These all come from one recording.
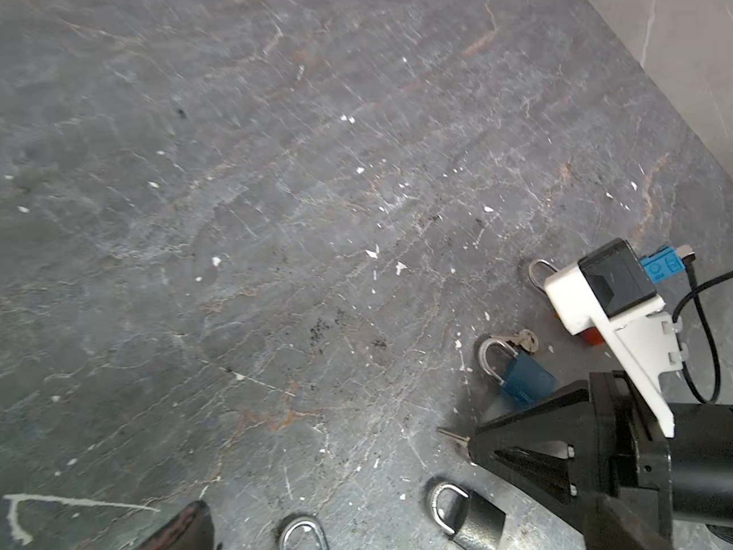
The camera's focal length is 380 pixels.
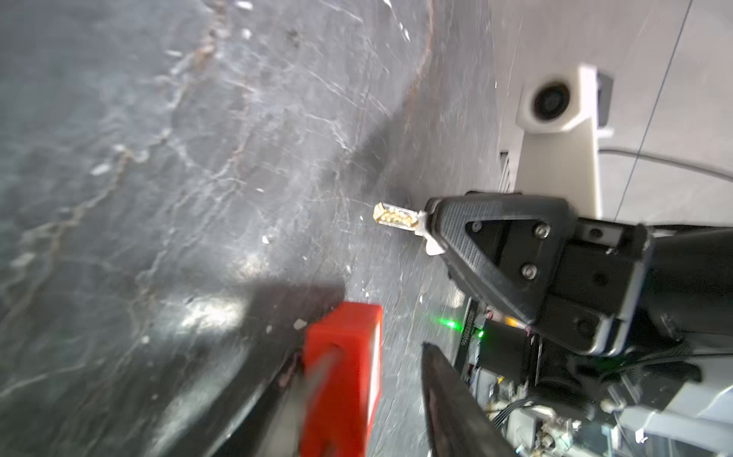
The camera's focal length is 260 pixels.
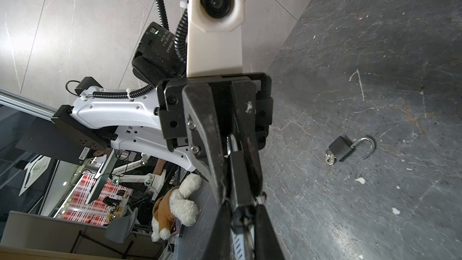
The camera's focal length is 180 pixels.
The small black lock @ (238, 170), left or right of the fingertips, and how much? Left by 0.1 cm
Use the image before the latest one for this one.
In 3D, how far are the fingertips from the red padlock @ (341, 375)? 1.1 cm
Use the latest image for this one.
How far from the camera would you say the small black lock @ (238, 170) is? 9.8 cm
